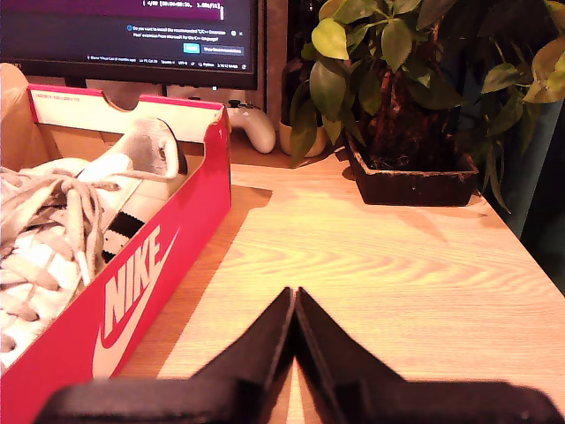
Q1. Guess how far the white game controller located at (x=251, y=123) is from the lens.
A1. 546 mm

Q2. Measure longest side of the white game controller located at (x=251, y=123).
A2. 73 mm

Q3. Planning a pinch grasp: is the white game controller located at (x=251, y=123) narrower than the 20 mm finger gap? (Y/N)
A3. N

Q4. distance camera the potted plant located at (x=406, y=116)
A4. 463 mm

